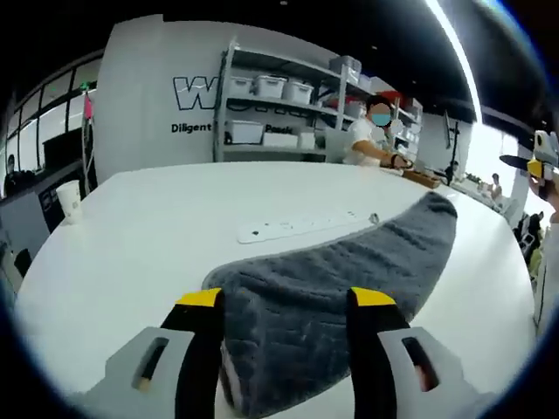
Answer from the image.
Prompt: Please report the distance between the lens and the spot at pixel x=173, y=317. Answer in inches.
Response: 2.8

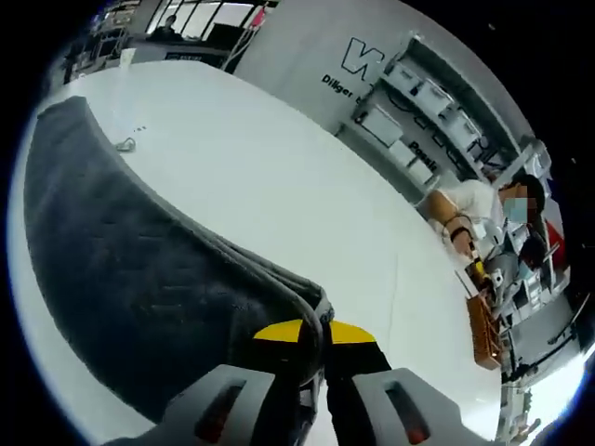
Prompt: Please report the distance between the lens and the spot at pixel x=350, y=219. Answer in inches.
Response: 13.9

